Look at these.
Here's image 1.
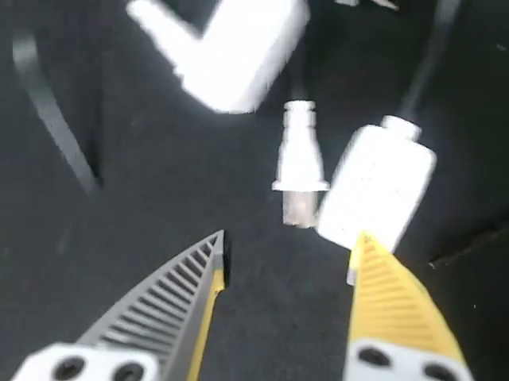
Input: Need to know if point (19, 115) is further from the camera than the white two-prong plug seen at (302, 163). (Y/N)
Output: Y
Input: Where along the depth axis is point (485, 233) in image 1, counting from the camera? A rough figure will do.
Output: about 159 mm
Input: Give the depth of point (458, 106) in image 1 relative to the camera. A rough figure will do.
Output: about 150 mm
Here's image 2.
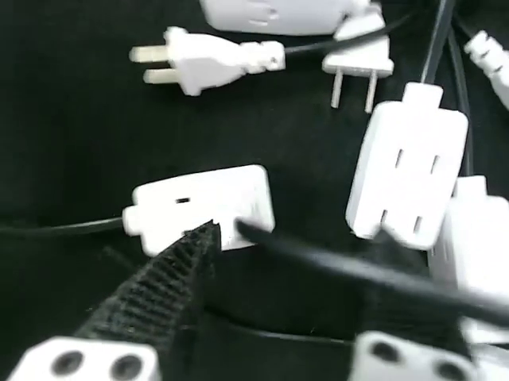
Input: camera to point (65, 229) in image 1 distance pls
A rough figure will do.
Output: about 190 mm
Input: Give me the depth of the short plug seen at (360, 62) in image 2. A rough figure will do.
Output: about 131 mm
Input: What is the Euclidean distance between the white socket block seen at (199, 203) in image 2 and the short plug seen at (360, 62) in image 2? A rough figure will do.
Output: about 78 mm
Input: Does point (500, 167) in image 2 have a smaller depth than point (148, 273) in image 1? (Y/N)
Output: Y
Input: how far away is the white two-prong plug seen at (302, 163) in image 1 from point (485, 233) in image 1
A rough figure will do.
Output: about 87 mm
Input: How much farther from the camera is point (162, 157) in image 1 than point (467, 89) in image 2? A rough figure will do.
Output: 35 mm
